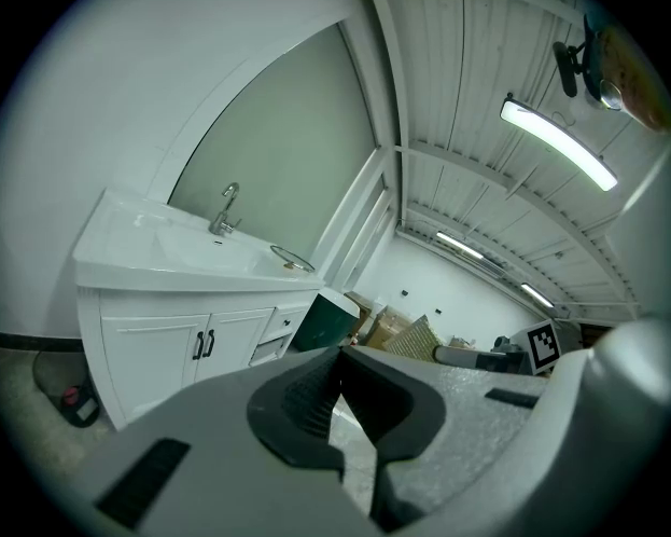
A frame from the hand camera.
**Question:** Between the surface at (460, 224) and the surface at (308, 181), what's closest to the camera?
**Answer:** the surface at (308, 181)

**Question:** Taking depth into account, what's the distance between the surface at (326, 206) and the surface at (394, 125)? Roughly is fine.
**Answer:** 1.4 meters

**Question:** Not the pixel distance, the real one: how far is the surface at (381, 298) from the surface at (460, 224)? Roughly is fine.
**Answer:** 2.8 meters

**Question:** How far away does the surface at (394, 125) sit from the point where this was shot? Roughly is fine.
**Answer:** 1.6 meters

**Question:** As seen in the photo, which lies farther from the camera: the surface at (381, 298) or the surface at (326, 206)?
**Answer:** the surface at (381, 298)

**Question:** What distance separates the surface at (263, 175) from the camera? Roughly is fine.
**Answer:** 1.0 meters

